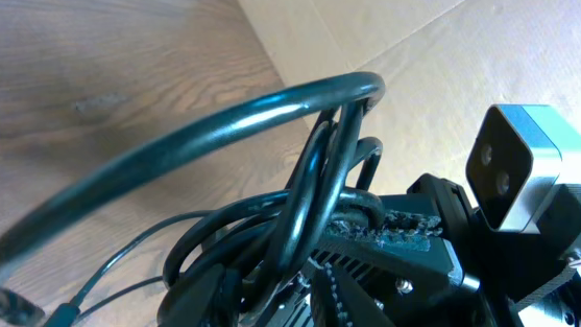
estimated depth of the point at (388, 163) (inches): 34
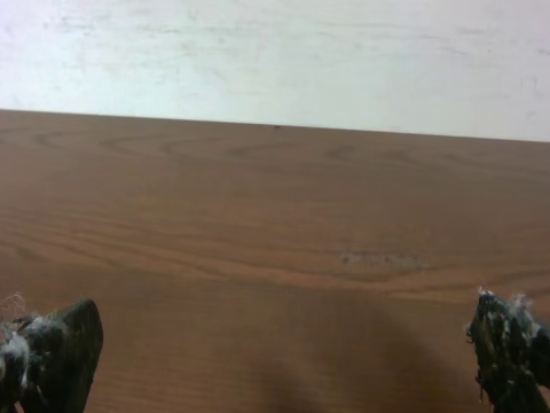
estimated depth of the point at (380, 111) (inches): 23
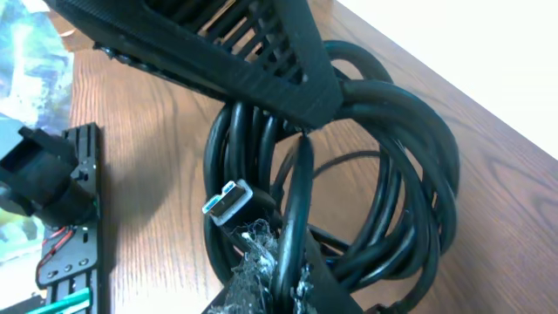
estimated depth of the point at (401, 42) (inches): 29
